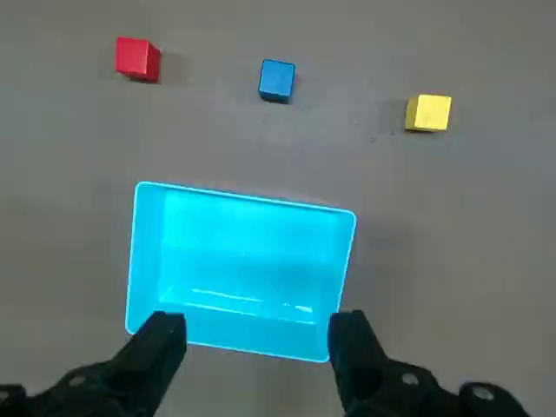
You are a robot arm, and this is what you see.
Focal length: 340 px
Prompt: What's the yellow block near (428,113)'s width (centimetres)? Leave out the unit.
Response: 6.4

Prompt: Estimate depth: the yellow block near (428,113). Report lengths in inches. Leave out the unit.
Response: 19.8

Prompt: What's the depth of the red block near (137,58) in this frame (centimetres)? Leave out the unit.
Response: 50.1

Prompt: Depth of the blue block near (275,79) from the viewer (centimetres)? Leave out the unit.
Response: 49.7

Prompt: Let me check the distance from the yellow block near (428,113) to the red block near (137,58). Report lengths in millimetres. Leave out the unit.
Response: 445

